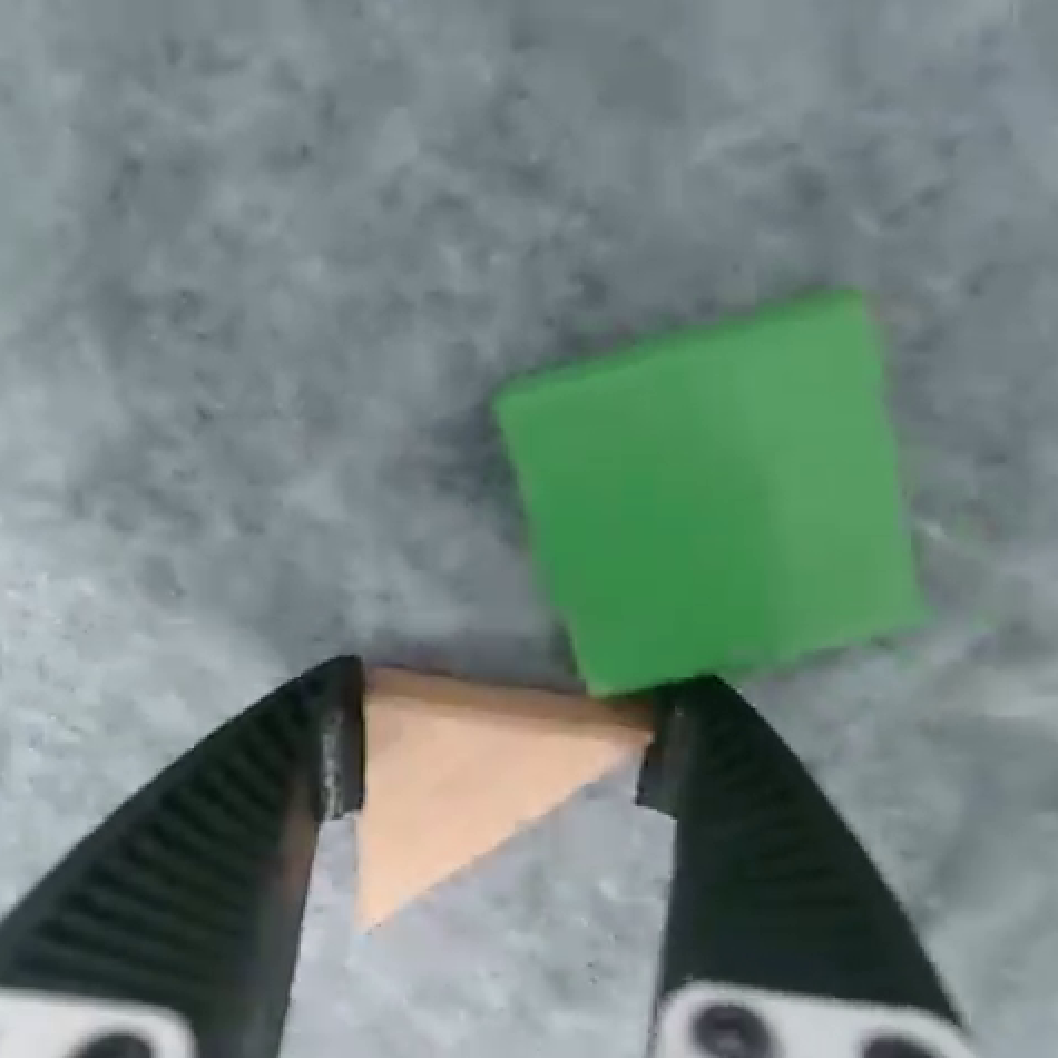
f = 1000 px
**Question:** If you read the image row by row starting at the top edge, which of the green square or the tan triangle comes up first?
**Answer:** The green square.

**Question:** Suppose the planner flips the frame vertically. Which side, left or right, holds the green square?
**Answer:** Right.

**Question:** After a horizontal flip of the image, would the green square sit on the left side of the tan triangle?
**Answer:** Yes.

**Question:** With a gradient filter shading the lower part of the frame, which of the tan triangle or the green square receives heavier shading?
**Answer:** The tan triangle.

